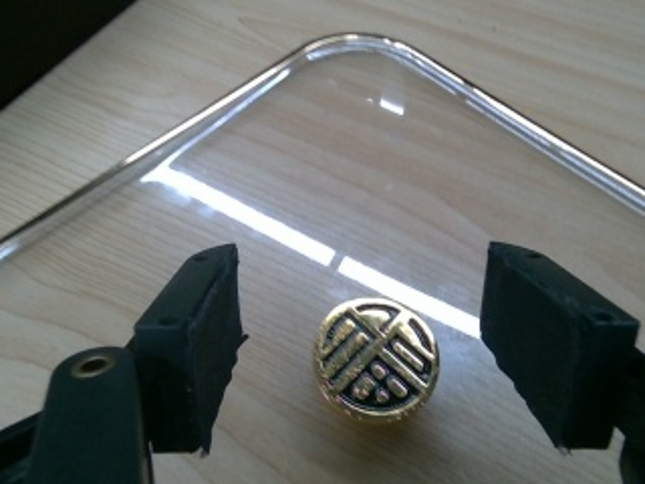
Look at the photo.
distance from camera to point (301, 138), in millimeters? approx. 189 mm
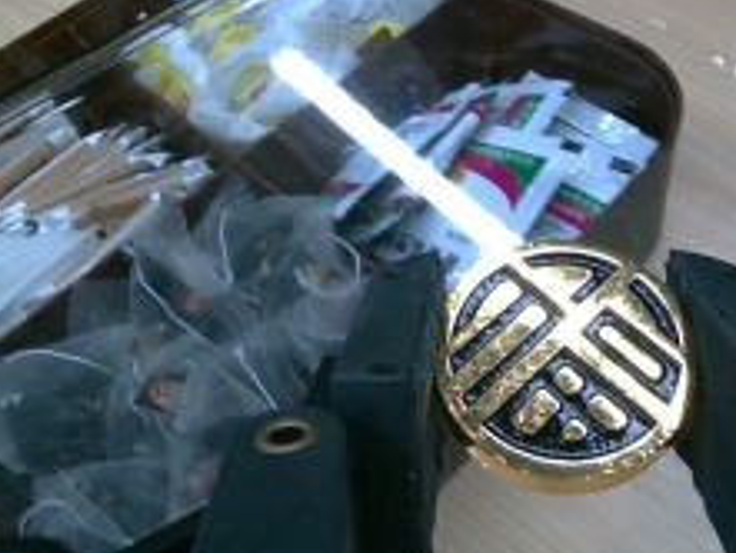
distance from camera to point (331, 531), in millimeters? approx. 57 mm
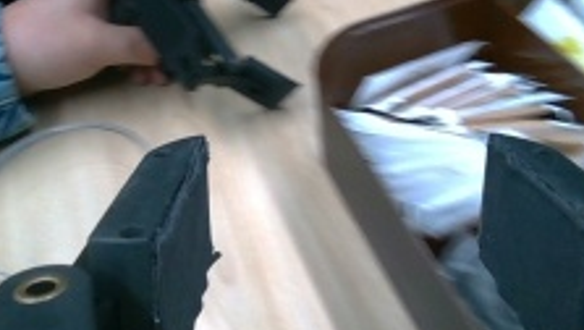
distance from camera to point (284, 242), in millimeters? approx. 290 mm
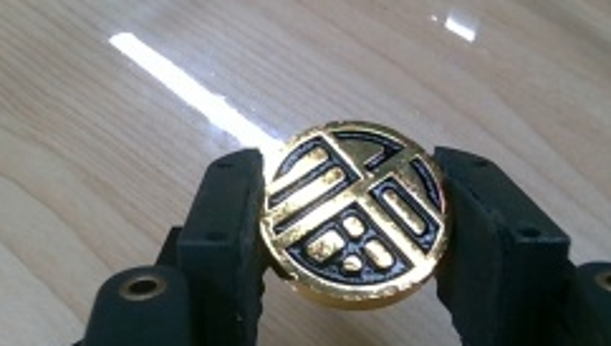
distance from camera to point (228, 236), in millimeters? approx. 73 mm
